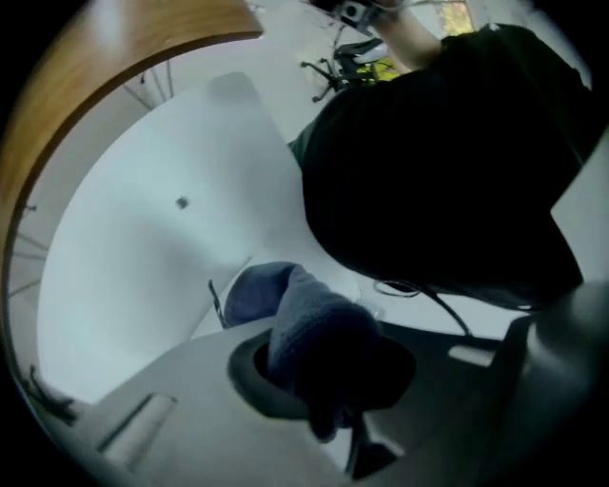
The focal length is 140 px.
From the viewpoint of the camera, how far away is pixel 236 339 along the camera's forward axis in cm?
7.1

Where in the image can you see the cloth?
(319, 328)

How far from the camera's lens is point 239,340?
7.0cm
